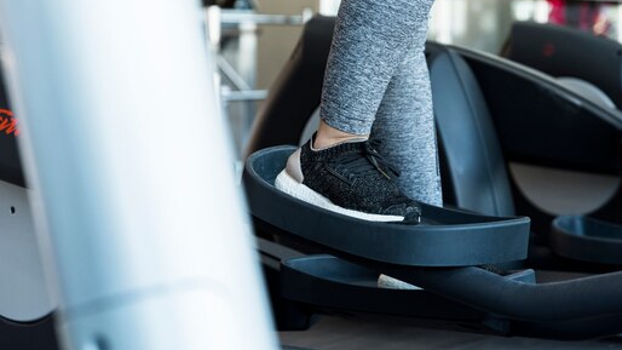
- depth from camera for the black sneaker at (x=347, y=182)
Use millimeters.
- 2967 mm
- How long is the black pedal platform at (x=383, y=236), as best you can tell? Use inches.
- 20.3 in
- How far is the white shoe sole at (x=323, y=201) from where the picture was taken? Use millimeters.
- 2988 mm
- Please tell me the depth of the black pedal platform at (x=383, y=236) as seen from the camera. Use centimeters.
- 292.5 cm
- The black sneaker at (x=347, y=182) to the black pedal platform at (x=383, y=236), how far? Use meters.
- 0.124 m
